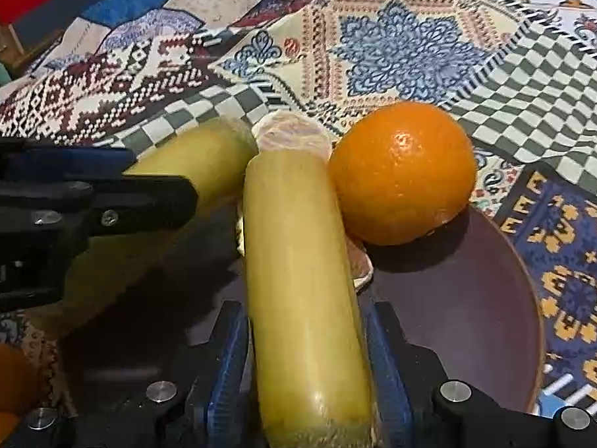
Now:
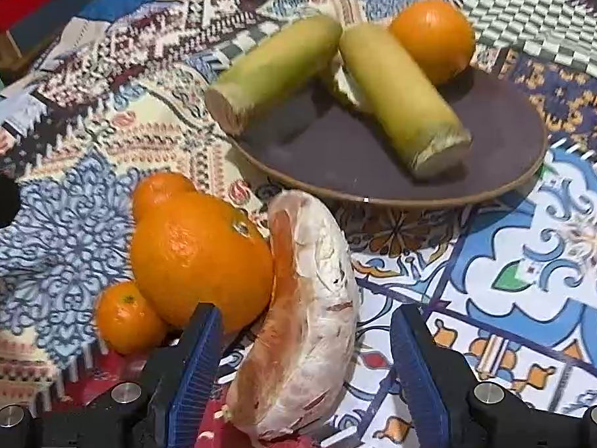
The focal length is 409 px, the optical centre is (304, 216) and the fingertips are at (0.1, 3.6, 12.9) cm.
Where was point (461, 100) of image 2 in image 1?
[435, 267]
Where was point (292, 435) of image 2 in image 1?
out of view
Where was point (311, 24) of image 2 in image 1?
[221, 133]
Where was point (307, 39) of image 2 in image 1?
[206, 160]
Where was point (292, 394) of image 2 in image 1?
out of view
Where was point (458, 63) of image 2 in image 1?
[435, 220]
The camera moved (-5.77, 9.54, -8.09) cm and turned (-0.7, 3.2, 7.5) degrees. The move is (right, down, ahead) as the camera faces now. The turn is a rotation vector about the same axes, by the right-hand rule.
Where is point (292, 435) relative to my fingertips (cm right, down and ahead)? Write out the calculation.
In image 1: out of view, so can't triangulate
Depth by eye ≈ 13.7 cm
Right of the camera ≈ -0.4 cm
Down from the camera ≈ 8.2 cm
Offset = (right, down, depth) - fingertips = (-0.4, 8.2, 13.7) - (0.1, 3.6, 12.9) = (-0.5, 4.6, 0.8) cm
Between the fingers? no
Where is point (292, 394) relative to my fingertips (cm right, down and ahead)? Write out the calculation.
In image 1: out of view, so can't triangulate
Depth by eye ≈ 12.6 cm
Right of the camera ≈ -0.4 cm
Down from the camera ≈ 5.9 cm
Offset = (right, down, depth) - fingertips = (-0.4, 5.9, 12.6) - (0.1, 3.6, 12.9) = (-0.5, 2.3, -0.3) cm
Between the fingers? no
